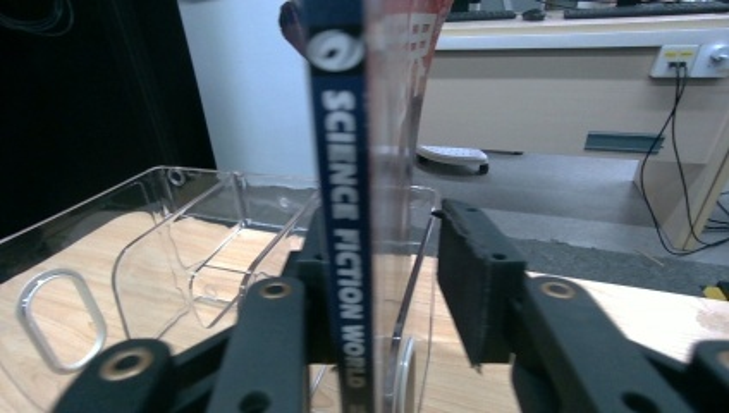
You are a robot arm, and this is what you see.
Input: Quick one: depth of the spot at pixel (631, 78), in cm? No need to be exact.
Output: Approximately 109 cm.
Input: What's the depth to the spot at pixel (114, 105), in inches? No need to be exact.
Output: Approximately 53 in.
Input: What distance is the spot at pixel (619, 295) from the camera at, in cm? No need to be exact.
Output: Approximately 34 cm.
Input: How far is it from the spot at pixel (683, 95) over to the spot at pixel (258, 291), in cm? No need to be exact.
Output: Approximately 141 cm.
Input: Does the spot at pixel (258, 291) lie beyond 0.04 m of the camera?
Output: Yes.
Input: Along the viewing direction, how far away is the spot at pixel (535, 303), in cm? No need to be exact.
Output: Approximately 7 cm.
